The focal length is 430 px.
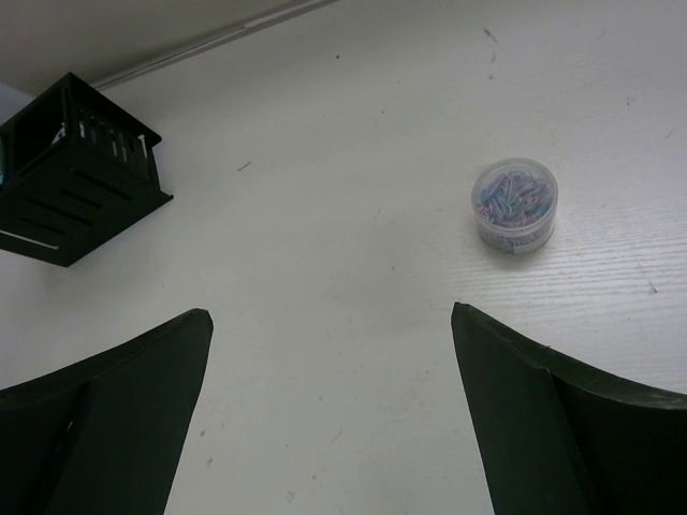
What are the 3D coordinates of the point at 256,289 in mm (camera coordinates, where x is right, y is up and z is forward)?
(-90, -29, 429)

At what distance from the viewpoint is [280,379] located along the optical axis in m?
0.388

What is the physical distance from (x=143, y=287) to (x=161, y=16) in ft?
1.278

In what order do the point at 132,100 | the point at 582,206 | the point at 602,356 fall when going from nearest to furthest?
the point at 602,356 → the point at 582,206 → the point at 132,100

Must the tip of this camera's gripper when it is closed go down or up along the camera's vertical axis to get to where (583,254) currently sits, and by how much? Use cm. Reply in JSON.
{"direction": "up", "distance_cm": 2.4}

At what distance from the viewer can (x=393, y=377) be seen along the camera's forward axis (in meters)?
0.349

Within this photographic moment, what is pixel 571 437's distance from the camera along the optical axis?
0.071 m

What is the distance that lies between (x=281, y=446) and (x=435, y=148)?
0.303 metres

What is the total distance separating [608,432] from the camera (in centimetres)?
6.1

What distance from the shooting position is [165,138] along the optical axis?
1.827 feet

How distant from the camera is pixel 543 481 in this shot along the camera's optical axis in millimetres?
82

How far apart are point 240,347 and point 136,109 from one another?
1.328ft

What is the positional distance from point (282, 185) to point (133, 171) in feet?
0.564

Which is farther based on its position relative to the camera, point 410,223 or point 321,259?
point 321,259

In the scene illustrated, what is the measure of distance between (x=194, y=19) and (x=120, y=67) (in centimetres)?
18.5

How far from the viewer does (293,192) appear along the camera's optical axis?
1.465 ft

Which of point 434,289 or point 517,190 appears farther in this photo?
point 434,289

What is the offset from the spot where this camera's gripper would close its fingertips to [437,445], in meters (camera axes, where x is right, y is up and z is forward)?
(0.075, -0.121, 0.171)

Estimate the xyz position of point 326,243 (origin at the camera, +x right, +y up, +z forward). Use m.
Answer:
(-0.018, 0.017, 0.412)

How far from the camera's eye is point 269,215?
0.450 metres

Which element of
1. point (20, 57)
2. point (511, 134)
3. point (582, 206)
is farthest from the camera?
point (20, 57)

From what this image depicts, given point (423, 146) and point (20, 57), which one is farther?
point (20, 57)

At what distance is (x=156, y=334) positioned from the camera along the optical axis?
11.4 centimetres

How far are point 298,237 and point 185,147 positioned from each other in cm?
22.7

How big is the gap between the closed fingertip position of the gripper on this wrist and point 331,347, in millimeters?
236

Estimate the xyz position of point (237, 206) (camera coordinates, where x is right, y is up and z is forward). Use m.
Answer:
(-0.120, 0.060, 0.472)

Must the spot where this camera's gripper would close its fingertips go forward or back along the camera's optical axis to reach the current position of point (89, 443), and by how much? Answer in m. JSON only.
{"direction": "back", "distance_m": 0.070}
